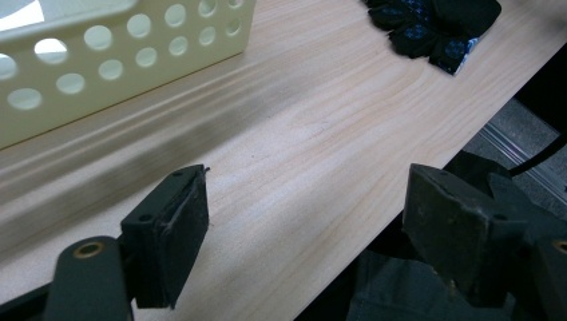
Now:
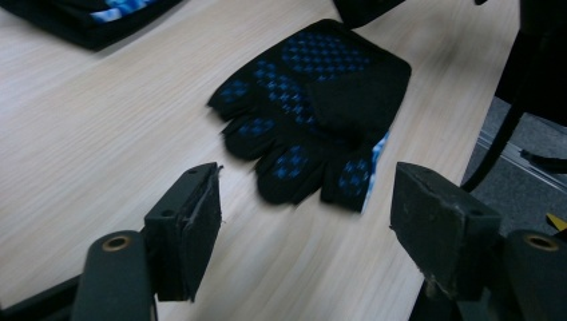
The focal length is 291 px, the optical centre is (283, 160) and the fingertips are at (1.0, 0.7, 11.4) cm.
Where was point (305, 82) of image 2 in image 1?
out of view
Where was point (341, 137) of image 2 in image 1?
[448, 28]
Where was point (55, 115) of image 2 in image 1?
out of view
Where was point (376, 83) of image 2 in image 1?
[474, 6]
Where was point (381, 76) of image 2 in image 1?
[480, 2]
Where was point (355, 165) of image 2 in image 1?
[456, 43]
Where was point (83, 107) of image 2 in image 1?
out of view
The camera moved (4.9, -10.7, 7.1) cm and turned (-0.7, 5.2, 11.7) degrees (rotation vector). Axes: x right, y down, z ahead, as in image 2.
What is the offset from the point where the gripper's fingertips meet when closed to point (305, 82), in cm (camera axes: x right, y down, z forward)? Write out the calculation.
In image 1: out of view, so can't triangulate
Estimated depth ≈ 16.2 cm
Right of the camera = (x - centre x) × depth / focal length = (305 - 283) × 16.2 / 291 = 1.2 cm
Down from the camera = (y - centre y) × depth / focal length = (82 - 160) × 16.2 / 291 = -4.3 cm
From the fingertips = (right, down, depth) - fingertips = (1.2, -4.3, 16.2) - (1.0, 0.7, 11.4) = (0.2, -5.0, 4.8) cm
Would the fingertips close on that exact spot? no
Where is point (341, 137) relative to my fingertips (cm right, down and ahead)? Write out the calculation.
In image 1: (448, 28)
Lens distortion: small
Corrected for the turn = (448, 28) rotated by (0.7, -5.2, -11.7) degrees = (387, 2)
Shift in y = 2 - 137 = -135 px
Pixels from centre = 2 - 160 = -158 px
Depth = (focal length × move down - pixels from centre × move ahead) / shift = (291 × (-10.7) - (-158) × 7.1) / (-135) = (-3113.7 - (-1121.8)) / (-135) = -1991.9 / (-135) = 14.8 cm
Right of the camera = (x - centre x) × depth / focal length = (341 - 283) × 14.8 / 291 = 2.9 cm
Down from the camera = (y - centre y) × depth / focal length = (137 - 160) × 14.8 / 291 = -1.2 cm
From the fingertips = (right, down, depth) - fingertips = (2.9, -1.2, 14.8) - (1.0, 0.7, 11.4) = (1.9, -1.9, 3.4) cm
Would the fingertips close on that exact spot? no
